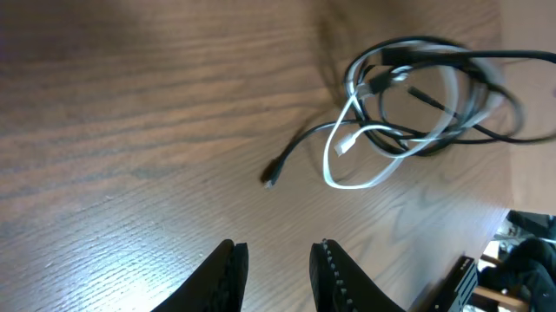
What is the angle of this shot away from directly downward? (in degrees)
37

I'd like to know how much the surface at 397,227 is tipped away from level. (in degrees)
0

